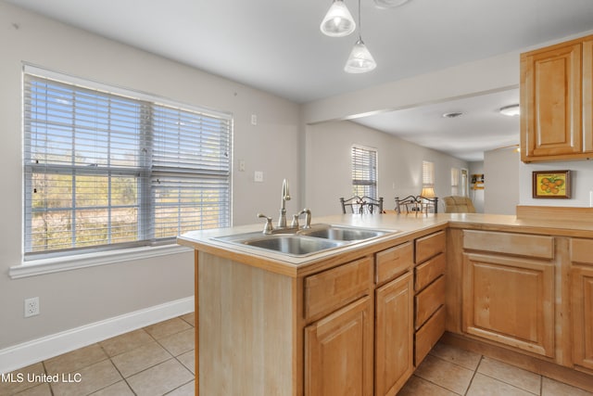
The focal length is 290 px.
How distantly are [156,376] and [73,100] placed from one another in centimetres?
200

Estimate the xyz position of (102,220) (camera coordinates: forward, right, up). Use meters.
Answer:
(2.30, -1.54, -0.18)

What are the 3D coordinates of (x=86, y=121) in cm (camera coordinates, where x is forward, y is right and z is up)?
(219, -158, 58)

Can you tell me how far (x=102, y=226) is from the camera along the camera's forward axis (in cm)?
230

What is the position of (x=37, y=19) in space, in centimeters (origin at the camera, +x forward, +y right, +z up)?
(196, -175, 121)

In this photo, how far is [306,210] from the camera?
164 centimetres

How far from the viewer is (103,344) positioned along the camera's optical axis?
212cm

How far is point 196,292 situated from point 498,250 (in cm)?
181

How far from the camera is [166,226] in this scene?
105 inches

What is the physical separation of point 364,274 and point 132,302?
6.90ft

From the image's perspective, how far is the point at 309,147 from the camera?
394 cm

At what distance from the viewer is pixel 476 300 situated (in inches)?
75.7

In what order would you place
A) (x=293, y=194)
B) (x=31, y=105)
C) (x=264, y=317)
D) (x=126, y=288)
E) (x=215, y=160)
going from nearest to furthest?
(x=264, y=317), (x=31, y=105), (x=126, y=288), (x=215, y=160), (x=293, y=194)

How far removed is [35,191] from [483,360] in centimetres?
323

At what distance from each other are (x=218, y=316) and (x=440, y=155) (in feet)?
28.6

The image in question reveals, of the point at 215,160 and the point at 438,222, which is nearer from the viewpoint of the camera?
the point at 438,222

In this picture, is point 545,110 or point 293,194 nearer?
point 545,110

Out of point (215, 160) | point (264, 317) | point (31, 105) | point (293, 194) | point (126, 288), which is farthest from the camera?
point (293, 194)

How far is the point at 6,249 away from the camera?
1.85 meters

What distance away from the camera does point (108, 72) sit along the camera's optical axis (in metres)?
2.27

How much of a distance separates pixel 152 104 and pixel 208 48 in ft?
2.28

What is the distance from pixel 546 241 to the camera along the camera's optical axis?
1690 mm
